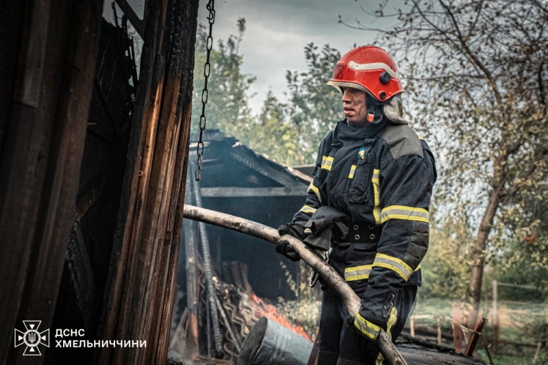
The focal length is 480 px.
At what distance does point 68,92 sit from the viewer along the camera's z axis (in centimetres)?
194

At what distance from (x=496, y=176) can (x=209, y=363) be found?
6111mm

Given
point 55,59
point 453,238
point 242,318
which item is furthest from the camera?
point 453,238

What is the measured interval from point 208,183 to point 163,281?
6.37 metres

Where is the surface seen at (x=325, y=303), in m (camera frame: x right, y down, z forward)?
(0.36, 0.83, 3.31)

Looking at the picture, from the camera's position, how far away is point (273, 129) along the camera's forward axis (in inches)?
772

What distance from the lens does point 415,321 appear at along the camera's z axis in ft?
43.3

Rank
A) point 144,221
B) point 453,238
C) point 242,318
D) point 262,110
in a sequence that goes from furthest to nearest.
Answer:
point 262,110 → point 453,238 → point 242,318 → point 144,221

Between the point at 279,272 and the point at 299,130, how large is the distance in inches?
360

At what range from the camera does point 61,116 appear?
193cm

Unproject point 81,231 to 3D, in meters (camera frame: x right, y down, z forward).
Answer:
(-0.98, 0.25, 2.45)

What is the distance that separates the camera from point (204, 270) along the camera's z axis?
8367 mm

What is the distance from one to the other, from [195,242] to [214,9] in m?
5.77

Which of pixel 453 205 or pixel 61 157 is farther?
pixel 453 205

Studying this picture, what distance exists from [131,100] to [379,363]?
212 centimetres

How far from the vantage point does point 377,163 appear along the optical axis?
120 inches

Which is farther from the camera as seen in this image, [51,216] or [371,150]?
[371,150]

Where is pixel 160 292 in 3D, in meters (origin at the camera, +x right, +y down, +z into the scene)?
(-0.66, 0.64, 2.79)

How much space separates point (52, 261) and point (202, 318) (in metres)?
6.47

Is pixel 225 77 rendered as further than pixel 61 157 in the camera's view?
Yes

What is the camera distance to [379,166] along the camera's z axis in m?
3.04

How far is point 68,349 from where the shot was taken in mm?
2354

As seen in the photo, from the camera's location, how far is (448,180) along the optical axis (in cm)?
932
